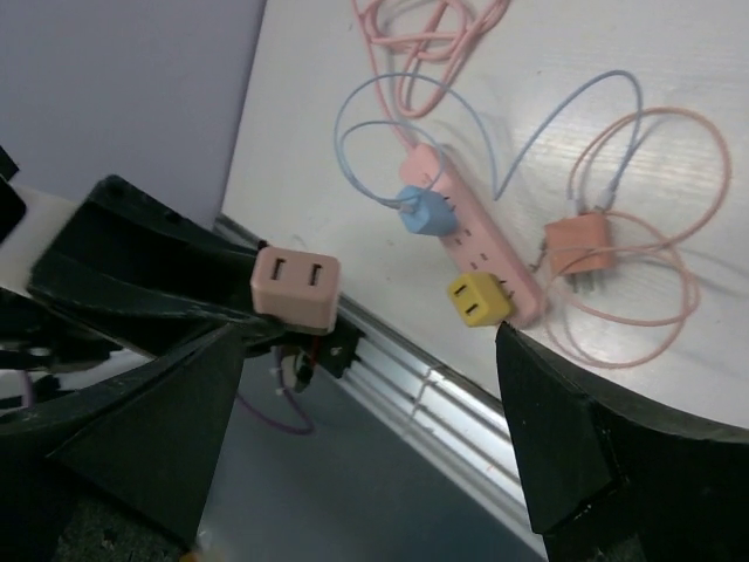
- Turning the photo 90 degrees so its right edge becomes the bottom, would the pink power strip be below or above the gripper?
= below
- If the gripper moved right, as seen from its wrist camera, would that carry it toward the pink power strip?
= yes
